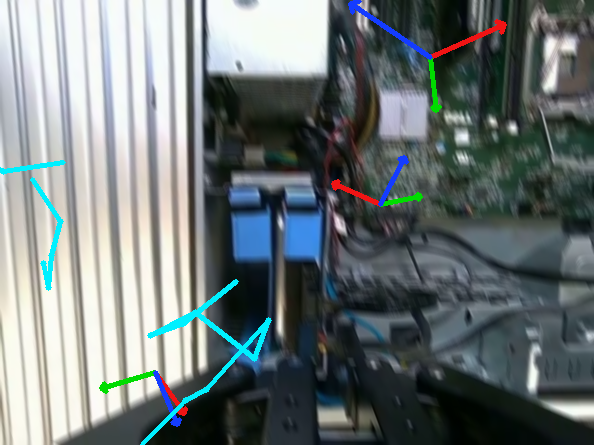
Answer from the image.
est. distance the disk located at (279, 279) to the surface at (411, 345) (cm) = 12.2
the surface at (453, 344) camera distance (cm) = 27.1
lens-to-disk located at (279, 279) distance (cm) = 21.7
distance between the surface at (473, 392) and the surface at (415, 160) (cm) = 28.3
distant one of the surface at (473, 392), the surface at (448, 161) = surface at (448, 161)
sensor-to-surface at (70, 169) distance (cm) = 34.4
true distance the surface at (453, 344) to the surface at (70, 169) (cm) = 36.6
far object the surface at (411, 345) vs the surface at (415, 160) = surface at (415, 160)
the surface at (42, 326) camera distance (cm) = 35.4
